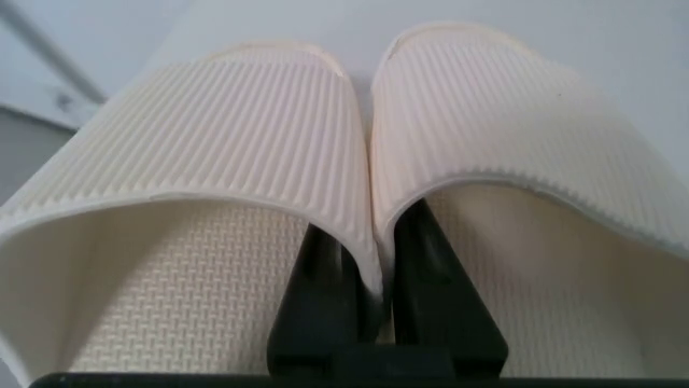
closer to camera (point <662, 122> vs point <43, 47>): Point <662, 122>
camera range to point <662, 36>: 24.7 centimeters
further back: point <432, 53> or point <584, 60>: Point <584, 60>
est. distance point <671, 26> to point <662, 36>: 1.2 centimeters
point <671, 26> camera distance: 24.9 centimeters
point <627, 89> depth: 23.0 centimeters
